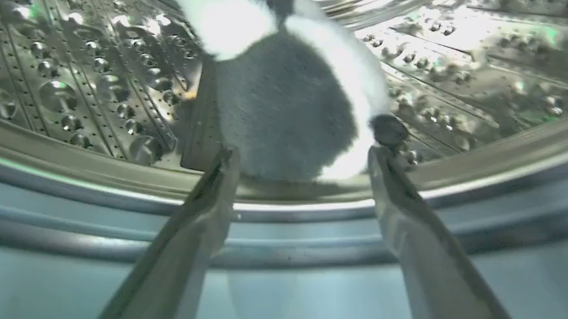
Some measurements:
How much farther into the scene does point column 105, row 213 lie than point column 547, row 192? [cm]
2.7 cm farther.

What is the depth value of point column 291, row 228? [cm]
The depth is 17.8 cm.

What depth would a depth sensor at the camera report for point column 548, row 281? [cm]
I'd say 11.8 cm.

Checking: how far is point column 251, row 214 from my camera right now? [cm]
Looks like 18.1 cm.

